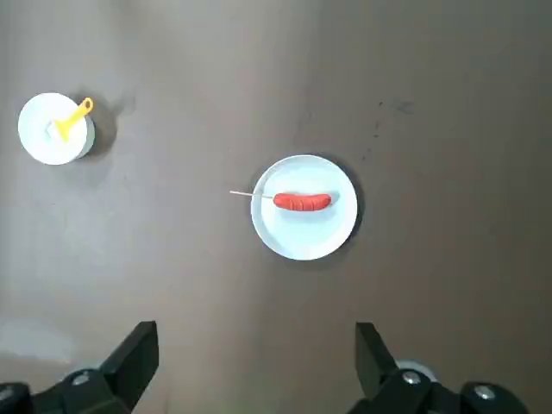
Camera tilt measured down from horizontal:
84 degrees
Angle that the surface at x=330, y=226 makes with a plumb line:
86 degrees
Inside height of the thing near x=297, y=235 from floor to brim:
13 millimetres
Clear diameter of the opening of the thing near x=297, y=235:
173 millimetres
